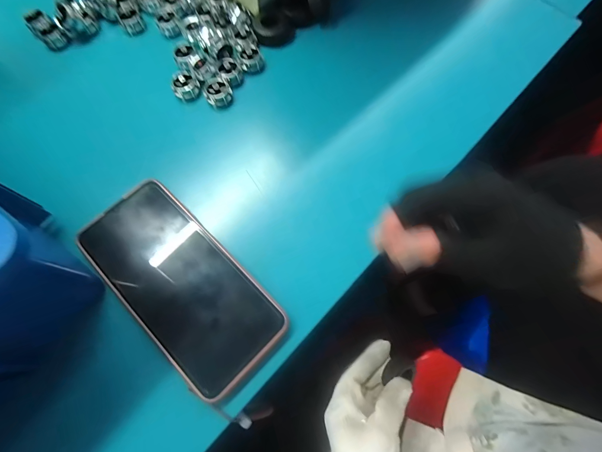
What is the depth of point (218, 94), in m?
0.281
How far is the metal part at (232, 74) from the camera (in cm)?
29.7
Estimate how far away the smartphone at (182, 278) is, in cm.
22.8
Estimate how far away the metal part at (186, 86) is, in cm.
29.3
